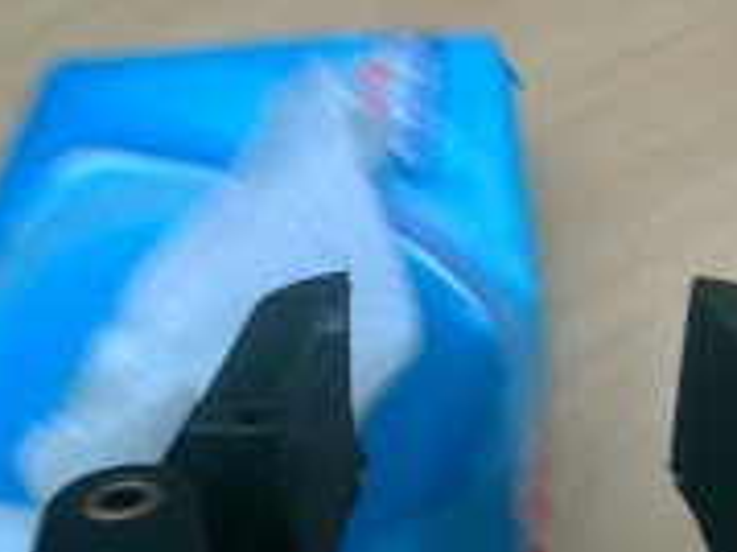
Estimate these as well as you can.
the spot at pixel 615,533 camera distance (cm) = 18.5
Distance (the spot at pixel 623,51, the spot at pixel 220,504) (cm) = 24.0
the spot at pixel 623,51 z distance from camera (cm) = 27.7
